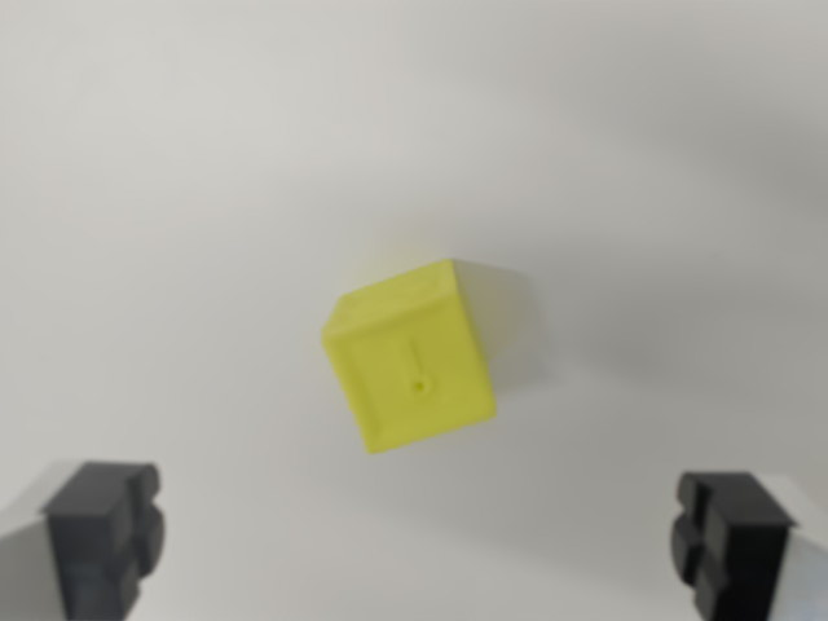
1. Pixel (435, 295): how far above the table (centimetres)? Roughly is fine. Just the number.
5
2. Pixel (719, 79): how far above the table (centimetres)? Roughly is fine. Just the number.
0
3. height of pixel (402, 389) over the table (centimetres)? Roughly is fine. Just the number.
5
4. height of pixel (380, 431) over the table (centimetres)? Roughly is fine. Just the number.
5
